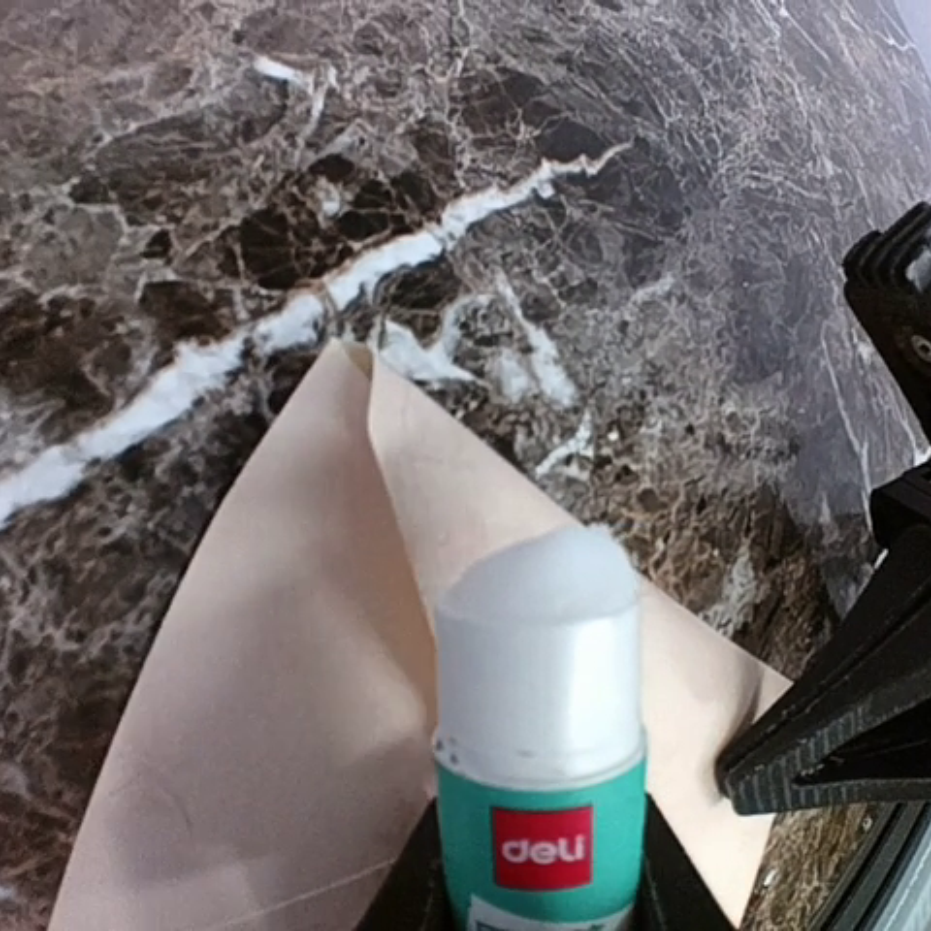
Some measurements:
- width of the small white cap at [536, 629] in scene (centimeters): 1.9
